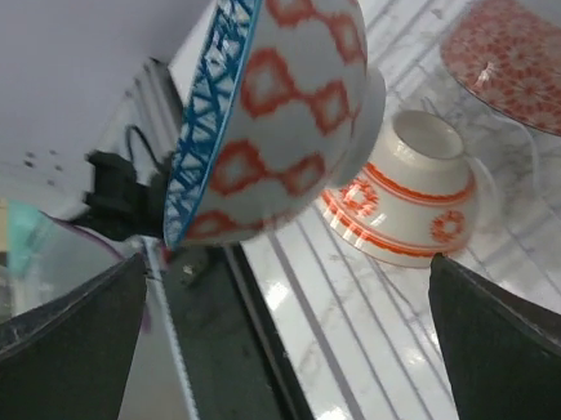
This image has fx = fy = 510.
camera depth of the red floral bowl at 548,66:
24.4 cm
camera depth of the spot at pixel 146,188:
61.9 cm
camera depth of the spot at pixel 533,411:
8.7 cm
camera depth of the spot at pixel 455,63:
27.7 cm
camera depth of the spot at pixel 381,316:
42.1 cm
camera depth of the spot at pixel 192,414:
56.9 cm
